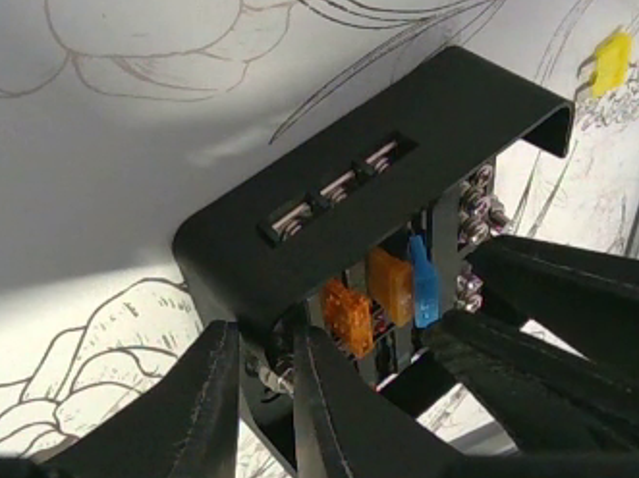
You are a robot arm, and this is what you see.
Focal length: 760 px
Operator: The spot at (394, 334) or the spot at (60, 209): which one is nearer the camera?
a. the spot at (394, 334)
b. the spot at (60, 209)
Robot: b.
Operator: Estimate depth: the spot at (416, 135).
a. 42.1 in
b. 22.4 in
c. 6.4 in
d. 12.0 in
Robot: c.
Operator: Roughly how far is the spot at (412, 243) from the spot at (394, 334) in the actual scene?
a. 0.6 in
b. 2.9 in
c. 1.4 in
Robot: c.
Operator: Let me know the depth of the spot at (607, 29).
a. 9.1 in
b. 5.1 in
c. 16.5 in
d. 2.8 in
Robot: a.
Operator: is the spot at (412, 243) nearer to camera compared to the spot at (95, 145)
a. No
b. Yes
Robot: a.
